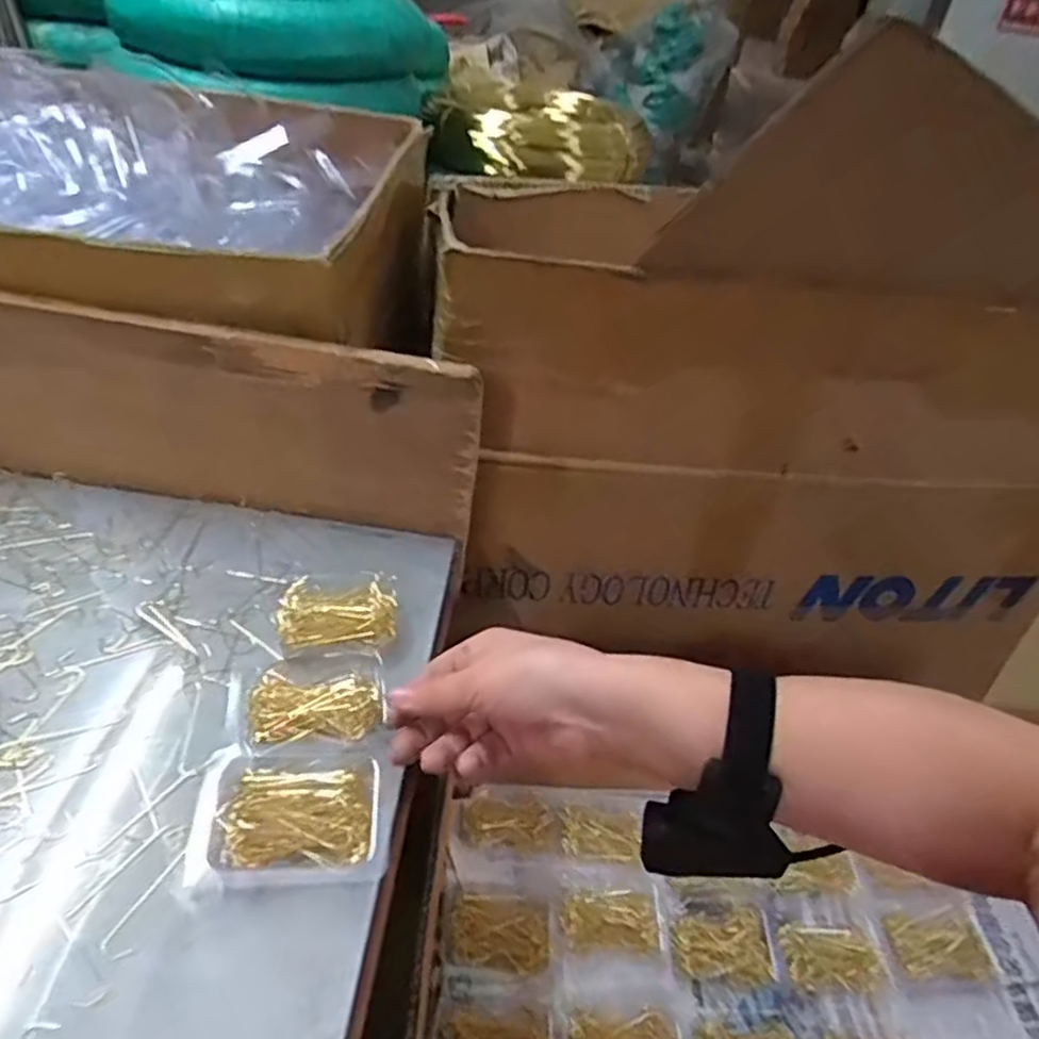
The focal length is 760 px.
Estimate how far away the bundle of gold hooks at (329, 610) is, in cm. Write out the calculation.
Endpoints: (274, 615), (398, 607)
Real size ≈ 7.9 cm
Apparent size = √((398 − 274)² + (615 − 607)²) = 124 px
Distance = focal length × real size ÷ apparent size = 760 × 7.9 ÷ 124 = 48.4 cm
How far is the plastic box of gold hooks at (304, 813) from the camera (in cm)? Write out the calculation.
Endpoints: (211, 821), (377, 821)
Real size ≈ 8.2 cm
Apparent size = 377 − 211 = 166 px
Distance = focal length × real size ÷ apparent size = 760 × 8.2 ÷ 166 = 37.5 cm
